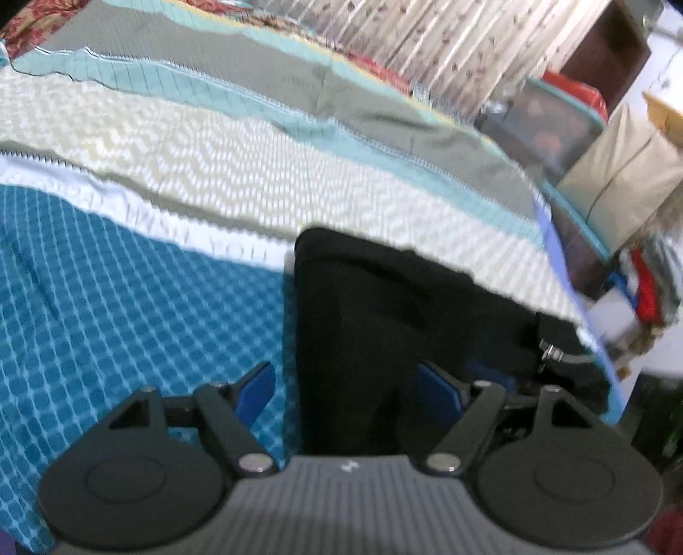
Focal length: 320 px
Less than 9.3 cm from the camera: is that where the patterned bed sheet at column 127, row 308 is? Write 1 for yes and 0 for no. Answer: 0
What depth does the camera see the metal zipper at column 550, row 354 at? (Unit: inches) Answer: 12.0 in
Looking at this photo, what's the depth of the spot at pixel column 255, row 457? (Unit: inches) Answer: 2.4 in
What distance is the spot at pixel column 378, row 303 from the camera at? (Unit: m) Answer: 0.227 m
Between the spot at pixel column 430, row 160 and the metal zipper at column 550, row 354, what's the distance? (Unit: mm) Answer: 521 mm
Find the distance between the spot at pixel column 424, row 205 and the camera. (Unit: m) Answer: 0.543 m
